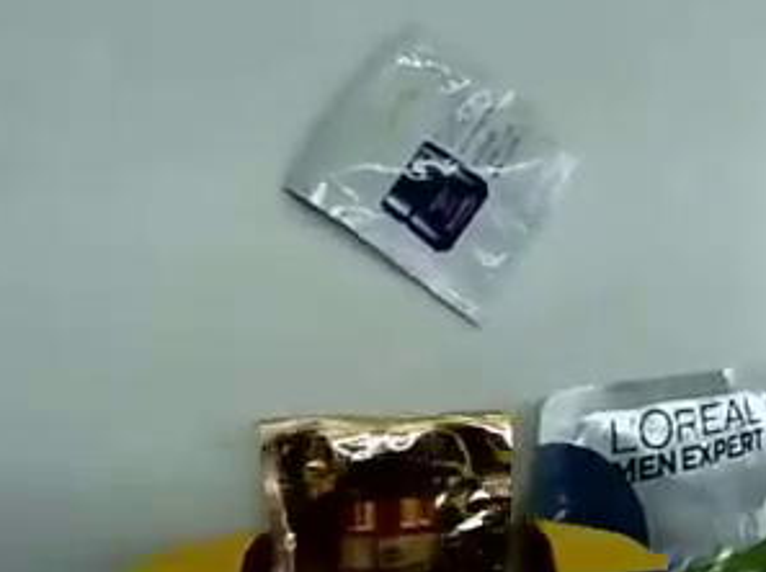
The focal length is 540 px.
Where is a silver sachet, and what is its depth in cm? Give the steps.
Position in the image: (429, 179)
Endpoints: (339, 97), (535, 236)
Apparent span = √((535 − 339)² + (236 − 97)²) = 240 px
True span ≈ 6.5 cm
Distance from the camera = focal length × true span / apparent span = 540 × 6.5 / 240 = 14.6 cm
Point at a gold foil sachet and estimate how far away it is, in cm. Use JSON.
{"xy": [390, 532], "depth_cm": 12.7}
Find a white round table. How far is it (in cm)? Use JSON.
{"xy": [24, 55], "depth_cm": 13.2}
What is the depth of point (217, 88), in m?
0.137
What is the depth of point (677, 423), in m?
0.141
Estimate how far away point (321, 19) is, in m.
0.143
